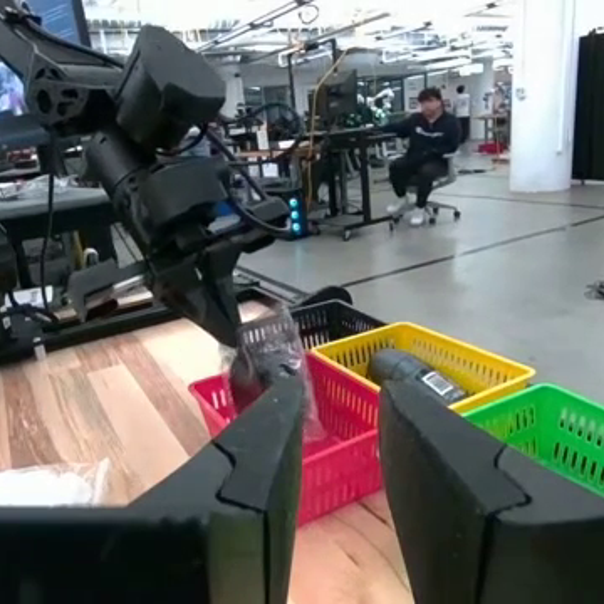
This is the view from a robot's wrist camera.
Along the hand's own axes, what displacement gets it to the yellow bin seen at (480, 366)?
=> Right 14.7 cm, down 15.4 cm, forward 31.2 cm.
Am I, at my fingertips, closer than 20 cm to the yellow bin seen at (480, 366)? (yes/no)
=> No.
